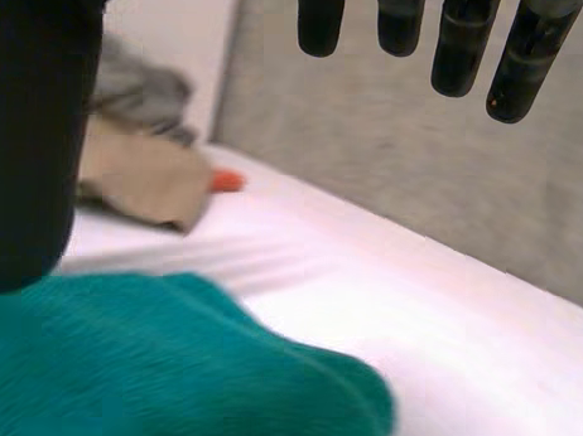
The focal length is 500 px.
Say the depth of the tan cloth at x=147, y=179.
48.9 cm
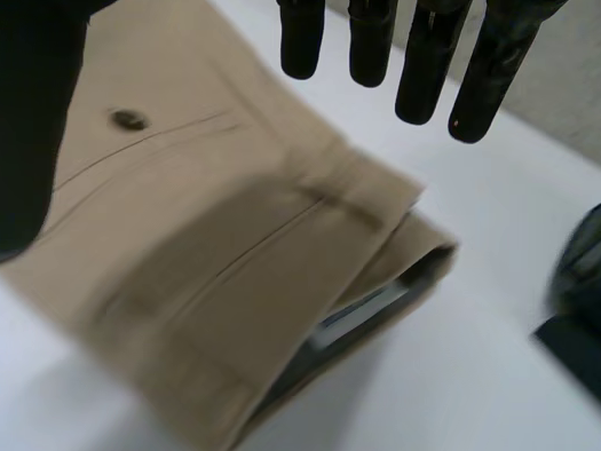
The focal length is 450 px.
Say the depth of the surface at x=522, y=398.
23.0 cm
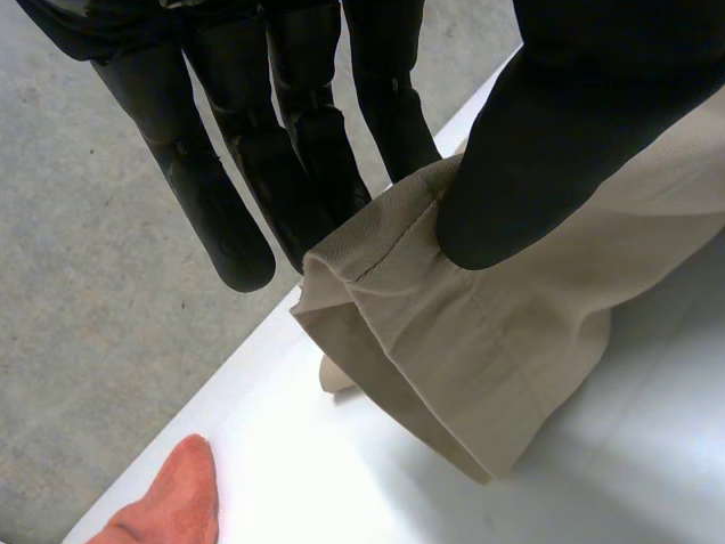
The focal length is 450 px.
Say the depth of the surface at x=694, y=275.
21.7 cm
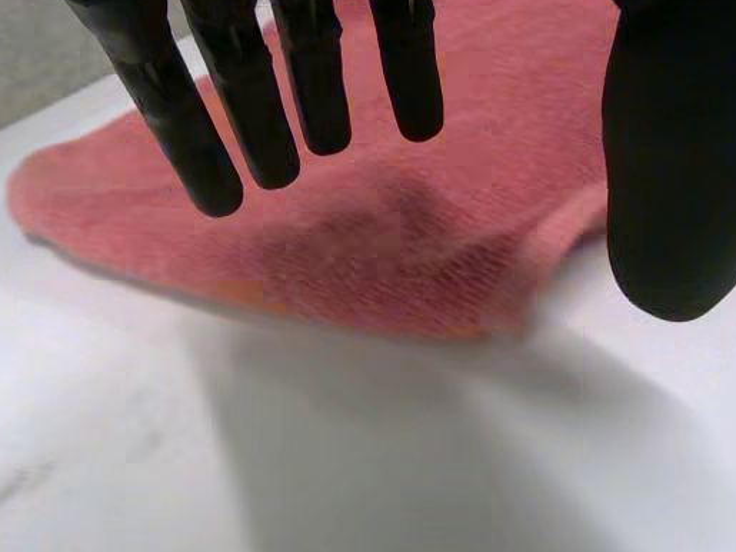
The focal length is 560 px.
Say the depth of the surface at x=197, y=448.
17.1 cm
